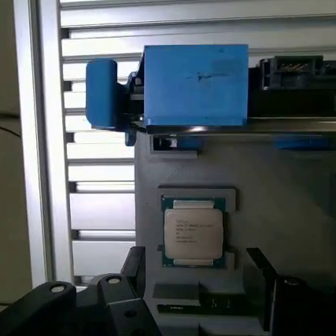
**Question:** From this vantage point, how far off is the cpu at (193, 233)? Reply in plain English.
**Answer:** Around 22.4 cm.

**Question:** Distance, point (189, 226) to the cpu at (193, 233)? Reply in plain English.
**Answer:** The distance is about 0.6 cm.

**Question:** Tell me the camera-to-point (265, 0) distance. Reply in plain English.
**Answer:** Approximately 22.4 cm.

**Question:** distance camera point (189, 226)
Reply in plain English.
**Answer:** Estimated at 22.4 cm.

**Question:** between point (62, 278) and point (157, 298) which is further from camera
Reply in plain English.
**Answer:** Farther: point (62, 278)

